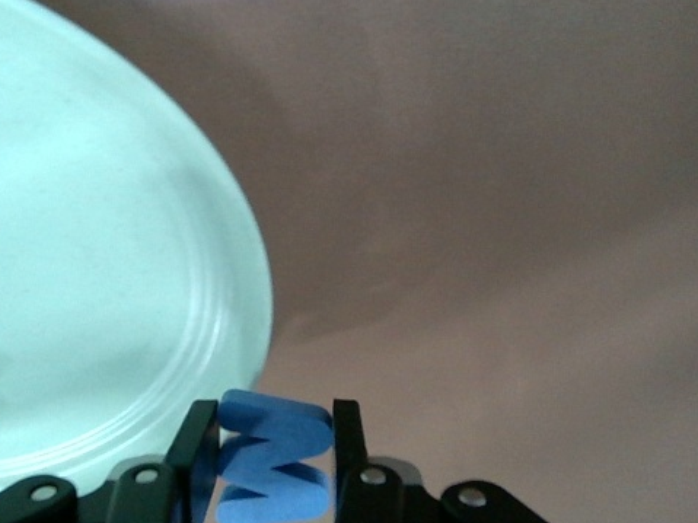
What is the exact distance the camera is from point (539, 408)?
11.56 inches

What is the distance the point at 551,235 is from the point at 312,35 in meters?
0.126

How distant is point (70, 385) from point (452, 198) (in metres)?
0.147

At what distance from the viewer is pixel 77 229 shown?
159 millimetres

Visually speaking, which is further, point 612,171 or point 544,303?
point 544,303

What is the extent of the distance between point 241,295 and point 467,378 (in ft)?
0.437

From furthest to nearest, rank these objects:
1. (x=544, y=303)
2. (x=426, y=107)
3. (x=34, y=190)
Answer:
(x=544, y=303) → (x=426, y=107) → (x=34, y=190)

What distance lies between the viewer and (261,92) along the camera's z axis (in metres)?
0.158

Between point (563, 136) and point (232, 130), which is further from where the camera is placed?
point (563, 136)

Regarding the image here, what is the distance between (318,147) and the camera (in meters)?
0.173

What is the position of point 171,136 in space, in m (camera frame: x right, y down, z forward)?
(-0.044, -0.031, 0.137)

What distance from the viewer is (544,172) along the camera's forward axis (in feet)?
0.678

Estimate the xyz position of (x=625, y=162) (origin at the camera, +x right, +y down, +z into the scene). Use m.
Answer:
(0.103, -0.037, 0.216)

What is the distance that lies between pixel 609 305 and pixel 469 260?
0.277ft

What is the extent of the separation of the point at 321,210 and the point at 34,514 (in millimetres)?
117

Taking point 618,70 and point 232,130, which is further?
point 618,70

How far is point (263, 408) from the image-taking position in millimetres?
148

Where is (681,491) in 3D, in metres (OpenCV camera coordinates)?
(0.224, 0.156, 0.405)

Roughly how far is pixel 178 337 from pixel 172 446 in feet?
0.201

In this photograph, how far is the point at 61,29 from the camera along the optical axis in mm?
109

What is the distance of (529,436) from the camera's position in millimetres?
305

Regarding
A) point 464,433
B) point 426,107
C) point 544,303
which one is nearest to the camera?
point 426,107

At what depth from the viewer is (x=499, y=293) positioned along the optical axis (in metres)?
0.236
